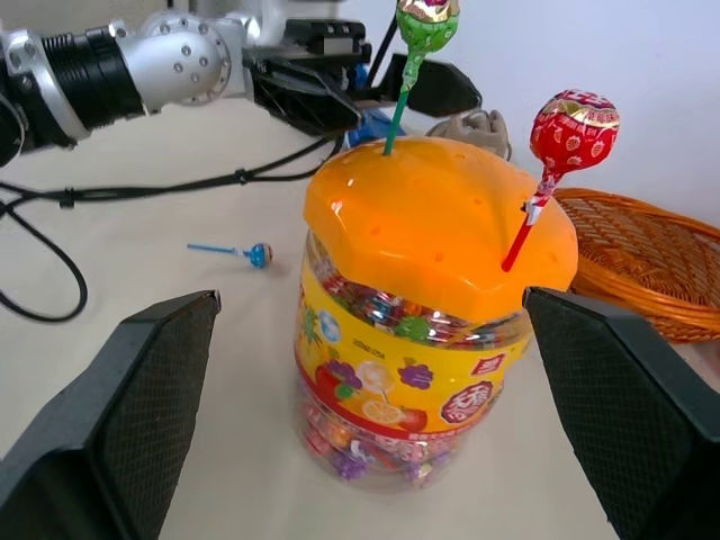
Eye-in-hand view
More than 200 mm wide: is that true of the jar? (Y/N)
N
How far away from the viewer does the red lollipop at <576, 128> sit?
It's roughly 144 mm from the lens.
